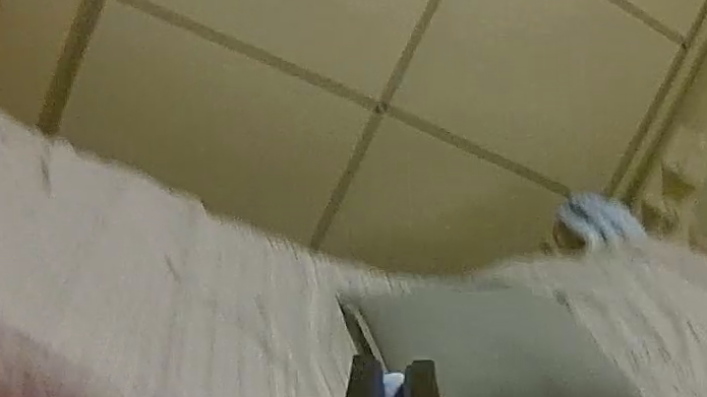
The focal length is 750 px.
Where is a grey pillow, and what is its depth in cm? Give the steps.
Pixel: (501, 346)
Edge pixels: (344, 309), (634, 387)
Size in pixels = √((634 - 344)² + (387 - 309)²) = 300 px
Physical size ≈ 47.9 cm
Depth = focal length × physical size / size in pixels = 750 × 47.9 / 300 = 119.8 cm
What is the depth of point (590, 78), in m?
2.46
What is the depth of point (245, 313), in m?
1.08
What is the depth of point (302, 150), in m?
2.37
